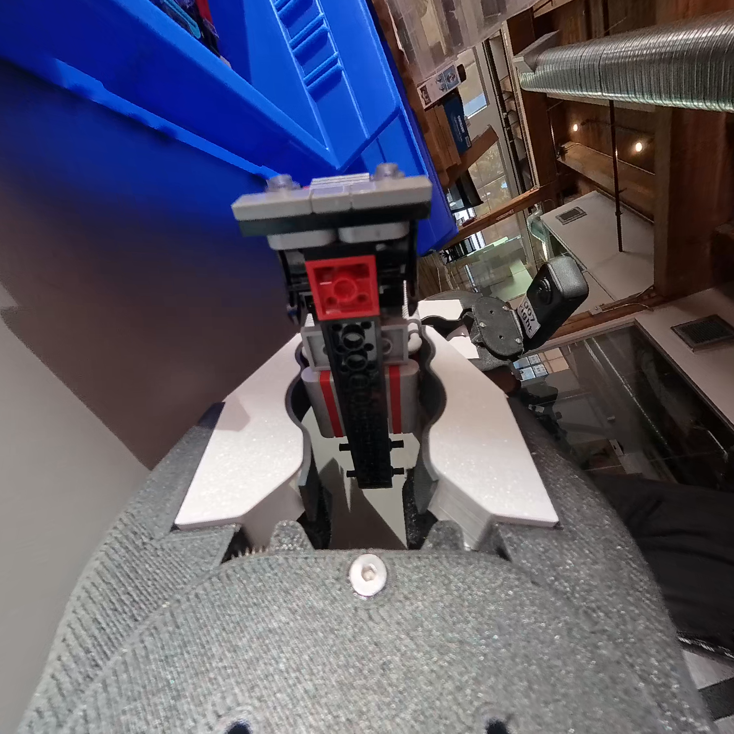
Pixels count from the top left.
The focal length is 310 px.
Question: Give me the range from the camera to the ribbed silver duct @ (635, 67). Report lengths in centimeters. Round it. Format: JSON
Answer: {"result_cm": 244}

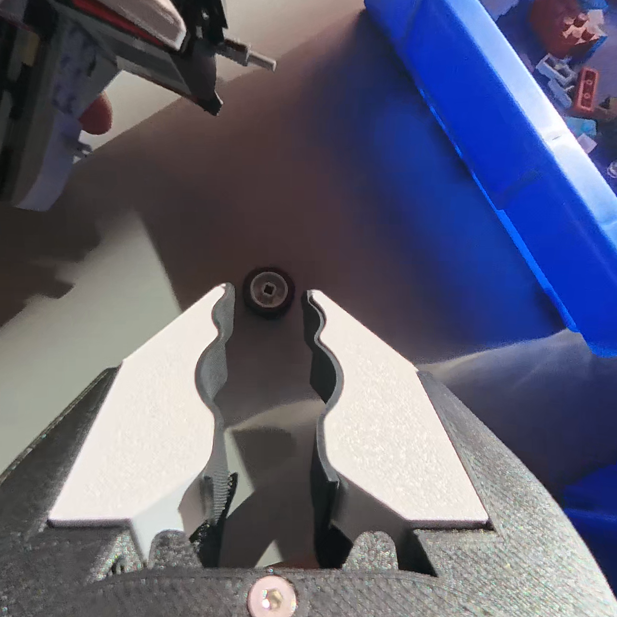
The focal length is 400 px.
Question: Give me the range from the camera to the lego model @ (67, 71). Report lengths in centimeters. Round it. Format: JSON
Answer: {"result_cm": 12}

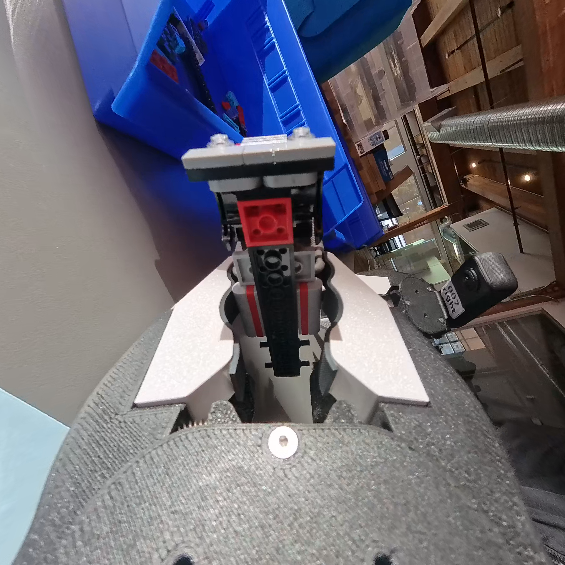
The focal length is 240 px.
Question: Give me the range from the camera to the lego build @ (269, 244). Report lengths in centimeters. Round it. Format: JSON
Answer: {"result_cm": 8}

